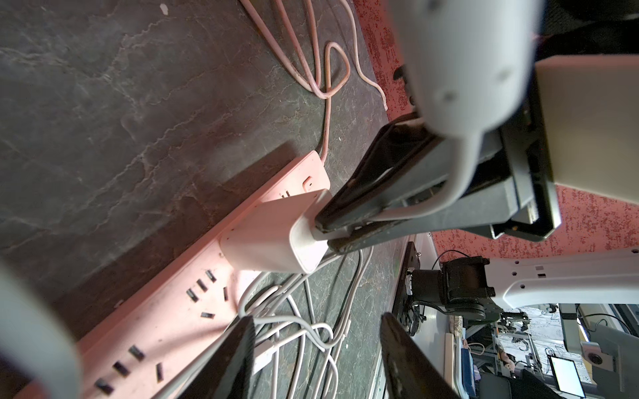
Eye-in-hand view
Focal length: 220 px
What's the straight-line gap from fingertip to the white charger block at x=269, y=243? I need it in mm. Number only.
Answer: 40
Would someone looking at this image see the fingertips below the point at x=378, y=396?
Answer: no
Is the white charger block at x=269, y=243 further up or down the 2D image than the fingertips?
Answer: up
